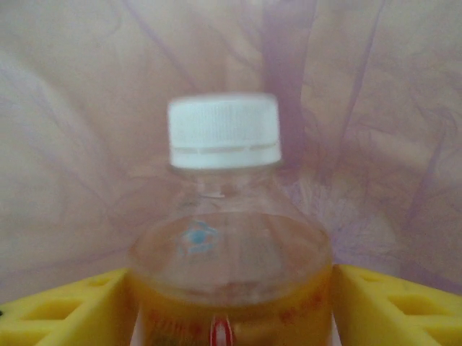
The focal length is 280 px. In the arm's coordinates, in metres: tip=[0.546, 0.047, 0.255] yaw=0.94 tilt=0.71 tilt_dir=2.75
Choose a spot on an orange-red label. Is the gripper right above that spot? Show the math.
Orange-red label: at (223, 329)
Spot straight below the gripper: (235, 279)
Offset right in the image ≈ 0.001 m
Offset up in the image ≈ -0.009 m
Image right, in the arm's axes = (cos(yaw), sin(yaw)) = (cos(0.94), sin(0.94)) = (0.590, 0.808)
Image up, in the arm's axes = (-sin(yaw), cos(yaw)) = (-0.808, 0.590)
Move = offset right · image right + offset up · image up = 0.001 · (0.590, 0.808) + (-0.009) · (-0.808, 0.590) = (0.008, -0.005) m
Goal = tip + move = (0.546, 0.047) + (0.008, -0.005) = (0.554, 0.042) m
Length of the move = √(0.008² + (-0.005)²) = 0.009 m
Lined up (within 0.02 m)? 0.009 < 0.02, so yes
